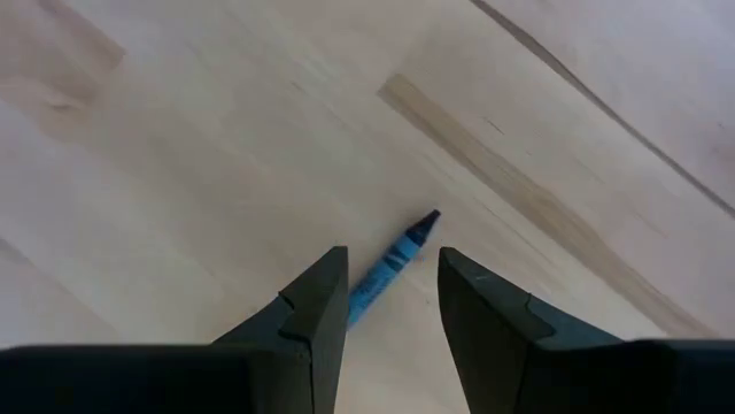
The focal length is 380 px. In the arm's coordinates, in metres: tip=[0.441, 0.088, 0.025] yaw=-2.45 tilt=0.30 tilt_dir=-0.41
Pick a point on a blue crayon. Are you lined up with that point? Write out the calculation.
Blue crayon: pixel (404, 248)
Going straight down, the gripper lands at: (403, 252)
Error right in the image ≈ 0.001 m
Error up in the image ≈ 0.001 m
Image right, in the arm's axes = (cos(yaw), sin(yaw)) = (cos(-2.45), sin(-2.45)) = (-0.770, -0.638)
Image up, in the arm's axes = (-sin(yaw), cos(yaw)) = (0.638, -0.770)
Move = error right × image right + error up × image up = 0.001 × (-0.770, -0.638) + 0.001 × (0.638, -0.770) = (0.000, -0.001) m
Goal = tip + move = (0.441, 0.088) + (0.000, -0.001) = (0.441, 0.087) m
Distance to move = √(0.000² + (-0.001)²) = 0.001 m
Lined up (within 0.02 m)? 0.001 < 0.02, so yes
